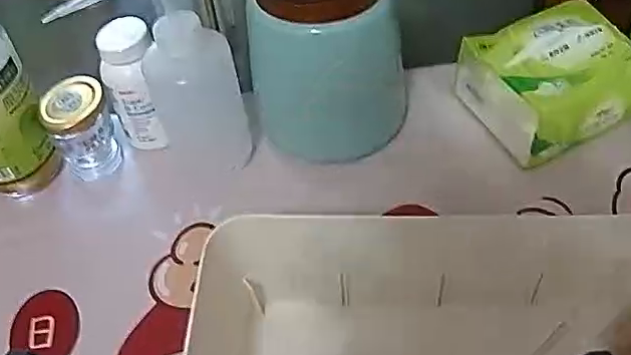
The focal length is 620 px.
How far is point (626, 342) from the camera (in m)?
0.336
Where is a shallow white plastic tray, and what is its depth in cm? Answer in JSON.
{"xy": [453, 302], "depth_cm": 36.7}
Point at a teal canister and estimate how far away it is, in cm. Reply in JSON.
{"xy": [319, 8], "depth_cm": 36.6}
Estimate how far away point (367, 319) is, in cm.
37.2
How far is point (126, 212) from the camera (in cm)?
44.9
